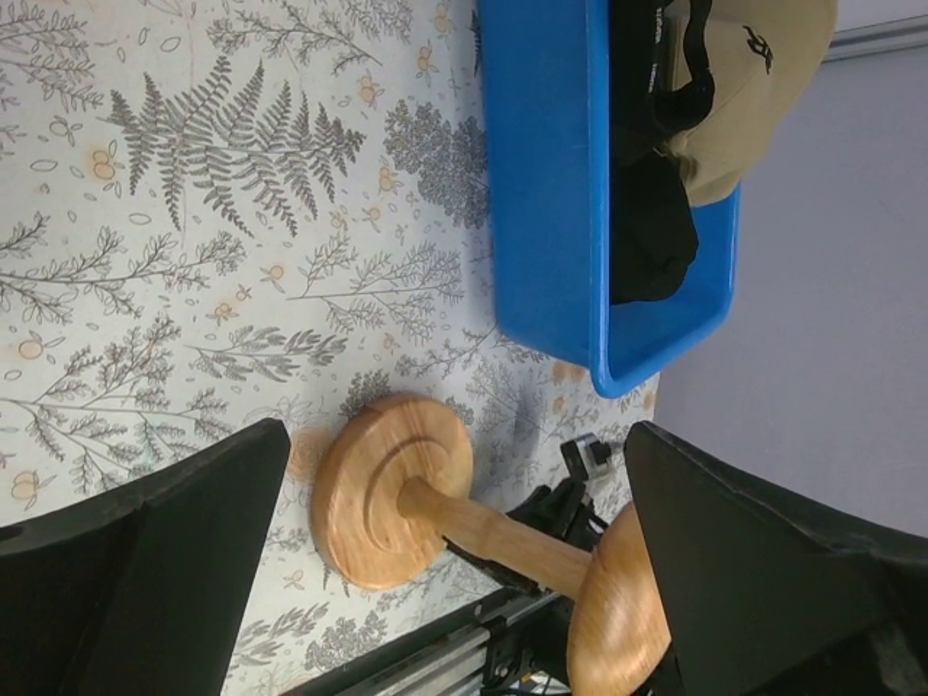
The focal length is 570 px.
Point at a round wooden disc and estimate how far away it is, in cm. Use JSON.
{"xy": [408, 435], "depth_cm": 43.2}
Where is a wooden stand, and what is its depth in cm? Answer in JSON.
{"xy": [395, 477], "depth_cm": 42.4}
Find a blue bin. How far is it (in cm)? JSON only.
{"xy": [545, 47], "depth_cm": 40.3}
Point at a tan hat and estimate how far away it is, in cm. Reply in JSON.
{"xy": [764, 44], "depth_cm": 50.3}
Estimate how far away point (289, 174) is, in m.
0.35
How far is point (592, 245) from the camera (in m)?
0.40
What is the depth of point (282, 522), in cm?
38.6
